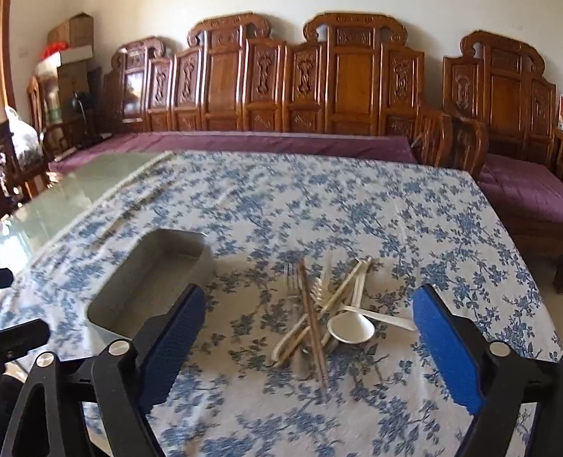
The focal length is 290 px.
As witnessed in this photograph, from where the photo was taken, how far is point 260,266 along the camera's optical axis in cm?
45.9

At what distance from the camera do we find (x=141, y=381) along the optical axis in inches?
2.64

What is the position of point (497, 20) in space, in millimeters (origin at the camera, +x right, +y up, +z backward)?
(1086, 1067, -891)

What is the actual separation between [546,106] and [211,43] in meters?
1.903

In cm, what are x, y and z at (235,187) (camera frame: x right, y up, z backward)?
(-11.3, 9.9, -69.4)

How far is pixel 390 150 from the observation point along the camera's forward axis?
3.794 feet

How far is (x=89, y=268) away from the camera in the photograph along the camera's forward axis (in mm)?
457

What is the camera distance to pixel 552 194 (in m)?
0.763

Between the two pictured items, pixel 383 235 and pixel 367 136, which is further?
pixel 367 136

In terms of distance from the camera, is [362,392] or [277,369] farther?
[277,369]

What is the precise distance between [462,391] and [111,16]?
249.9cm

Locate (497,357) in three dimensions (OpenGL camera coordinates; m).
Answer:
(0.062, -0.040, -0.062)

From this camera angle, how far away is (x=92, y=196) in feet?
2.326

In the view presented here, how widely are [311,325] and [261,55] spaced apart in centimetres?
144.7

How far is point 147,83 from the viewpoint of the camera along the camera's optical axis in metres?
1.592

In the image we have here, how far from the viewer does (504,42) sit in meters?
0.914

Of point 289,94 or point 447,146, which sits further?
point 289,94

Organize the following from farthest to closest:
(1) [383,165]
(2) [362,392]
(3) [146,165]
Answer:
(3) [146,165] → (1) [383,165] → (2) [362,392]

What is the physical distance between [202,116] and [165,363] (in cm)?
168.2

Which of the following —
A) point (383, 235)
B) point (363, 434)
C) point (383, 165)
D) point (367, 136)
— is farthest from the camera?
point (367, 136)

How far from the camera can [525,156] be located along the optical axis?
109.0 centimetres

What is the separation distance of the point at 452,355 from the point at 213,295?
37.1 centimetres

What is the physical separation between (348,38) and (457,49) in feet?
1.874
